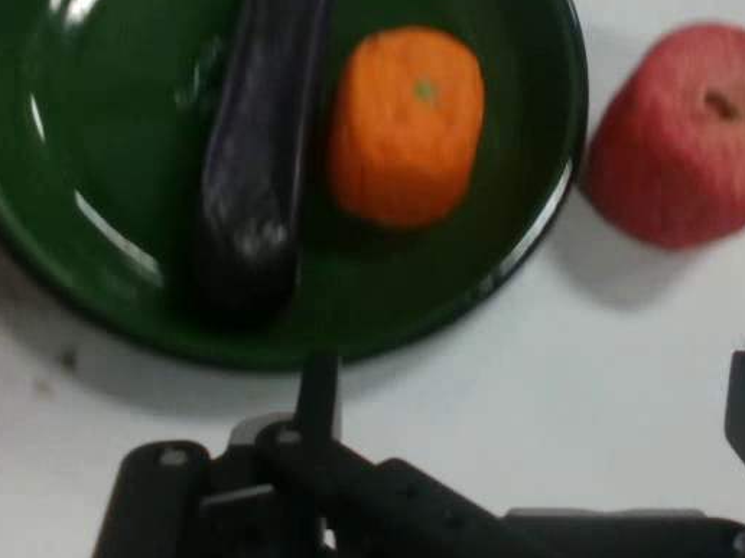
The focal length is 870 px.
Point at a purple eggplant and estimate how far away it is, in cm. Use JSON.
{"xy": [247, 231], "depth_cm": 27.9}
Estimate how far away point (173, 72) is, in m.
0.327
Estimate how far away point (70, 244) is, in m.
0.285
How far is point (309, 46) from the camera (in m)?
0.306
